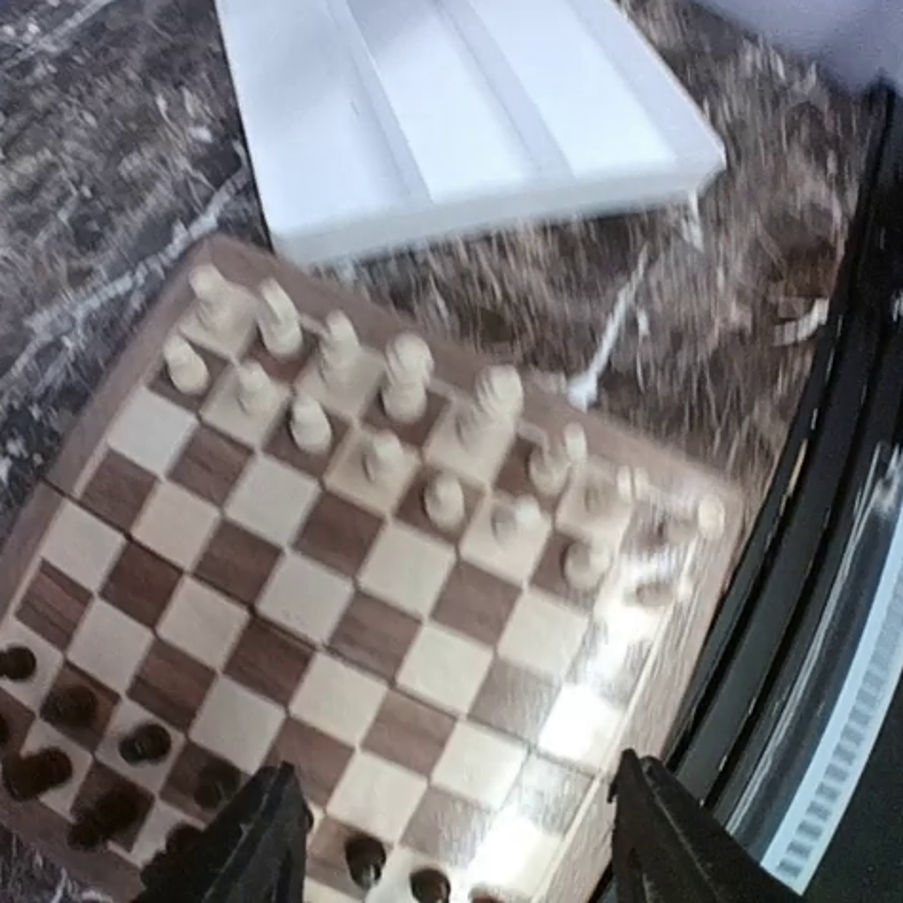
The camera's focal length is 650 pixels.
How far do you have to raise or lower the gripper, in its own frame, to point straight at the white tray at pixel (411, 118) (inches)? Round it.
5 up

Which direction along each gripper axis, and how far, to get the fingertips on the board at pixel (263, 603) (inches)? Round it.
3 left, 3 down and 5 forward

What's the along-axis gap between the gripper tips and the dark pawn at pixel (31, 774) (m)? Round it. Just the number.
0.06

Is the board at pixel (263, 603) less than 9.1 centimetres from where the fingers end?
no

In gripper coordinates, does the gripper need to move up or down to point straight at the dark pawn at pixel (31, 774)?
down

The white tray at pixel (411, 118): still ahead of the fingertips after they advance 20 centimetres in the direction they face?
yes

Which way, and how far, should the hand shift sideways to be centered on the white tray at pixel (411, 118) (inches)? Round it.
1 left

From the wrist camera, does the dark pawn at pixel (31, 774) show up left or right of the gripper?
left

